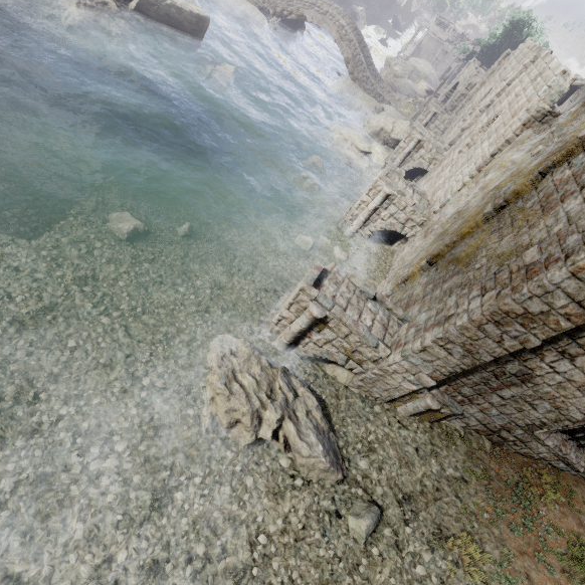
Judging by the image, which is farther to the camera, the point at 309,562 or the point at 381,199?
the point at 381,199

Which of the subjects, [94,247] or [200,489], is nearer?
[200,489]

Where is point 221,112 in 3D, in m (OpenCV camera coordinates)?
(-4.63, -11.86, 21.46)

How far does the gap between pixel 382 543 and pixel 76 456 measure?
24.6 ft

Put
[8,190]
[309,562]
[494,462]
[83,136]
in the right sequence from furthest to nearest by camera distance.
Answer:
[83,136] → [8,190] → [494,462] → [309,562]

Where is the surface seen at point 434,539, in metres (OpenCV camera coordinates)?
(3.64, 6.30, 8.03)

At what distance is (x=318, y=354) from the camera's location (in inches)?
418

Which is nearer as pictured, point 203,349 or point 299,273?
point 203,349

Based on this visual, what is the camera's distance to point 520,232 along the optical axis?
847 centimetres

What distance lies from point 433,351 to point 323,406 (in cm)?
385

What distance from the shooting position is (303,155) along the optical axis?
22.3 meters

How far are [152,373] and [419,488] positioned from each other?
818 cm

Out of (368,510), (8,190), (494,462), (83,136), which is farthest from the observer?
(83,136)

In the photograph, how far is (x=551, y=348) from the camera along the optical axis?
23.8 feet

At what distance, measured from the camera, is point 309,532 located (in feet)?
25.2

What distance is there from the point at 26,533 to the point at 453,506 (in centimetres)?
993

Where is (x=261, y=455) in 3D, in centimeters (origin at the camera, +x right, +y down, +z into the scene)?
(-81, 438, 860)

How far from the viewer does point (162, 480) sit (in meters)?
7.60

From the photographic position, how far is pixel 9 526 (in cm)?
635

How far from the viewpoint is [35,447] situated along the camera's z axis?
23.7 ft

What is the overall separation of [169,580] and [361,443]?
5.54m

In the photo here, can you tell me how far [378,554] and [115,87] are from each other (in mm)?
22856

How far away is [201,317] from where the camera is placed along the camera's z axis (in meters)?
11.1
